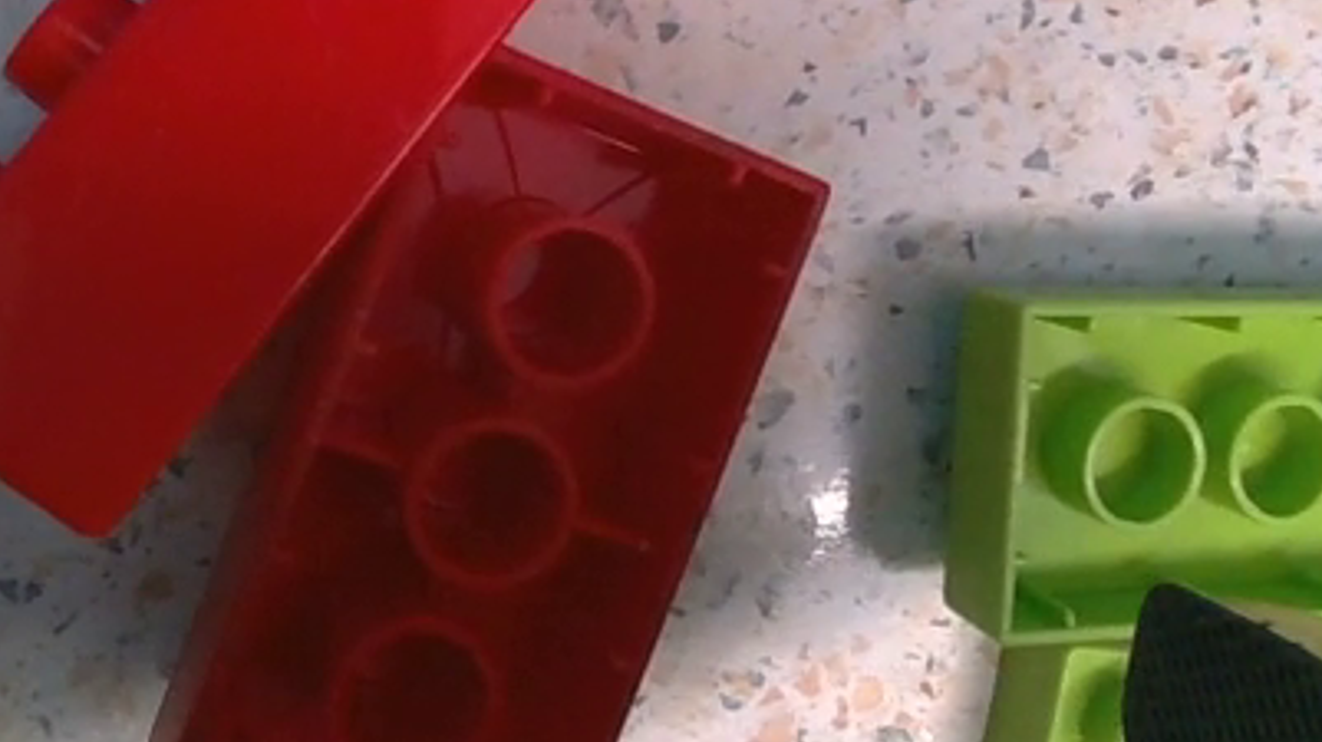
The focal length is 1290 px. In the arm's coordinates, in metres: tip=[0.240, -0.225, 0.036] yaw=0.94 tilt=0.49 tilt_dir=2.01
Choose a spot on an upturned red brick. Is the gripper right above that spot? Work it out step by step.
Upturned red brick: pixel (492, 509)
Going straight down, the gripper lands at: (507, 635)
Error right in the picture ≈ -0.001 m
Error up in the picture ≈ 0.009 m
Picture right, in the arm's axes = (cos(yaw), sin(yaw)) = (cos(0.94), sin(0.94)) = (0.590, 0.808)
Picture up, in the arm's axes = (-sin(yaw), cos(yaw)) = (-0.808, 0.590)
Move = error right * picture right + error up * picture up = -0.001 * (0.590, 0.808) + 0.009 * (-0.808, 0.590) = (-0.008, 0.005) m
Target = tip + move = (0.240, -0.225) + (-0.008, 0.005) = (0.232, -0.220) m
Length of the move = sqrt((-0.008)^2 + 0.005^2) = 0.009 m
Lined up (within 0.02 m)? 0.009 < 0.02, so yes
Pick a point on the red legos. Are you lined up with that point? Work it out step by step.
Red legos: pixel (281, 64)
Going straight down, the gripper lands at: (507, 635)
Error right in the picture ≈ -0.018 m
Error up in the picture ≈ 0.043 m
Picture right, in the arm's axes = (cos(yaw), sin(yaw)) = (cos(0.94), sin(0.94)) = (0.590, 0.808)
Picture up, in the arm's axes = (-sin(yaw), cos(yaw)) = (-0.808, 0.590)
Move = error right * picture right + error up * picture up = -0.018 * (0.590, 0.808) + 0.043 * (-0.808, 0.590) = (-0.045, 0.011) m
Target = tip + move = (0.240, -0.225) + (-0.045, 0.011) = (0.195, -0.214) m
Length of the move = sqrt((-0.045)^2 + 0.011^2) = 0.046 m
Lined up (within 0.02 m)? 0.046 >= 0.02, so no
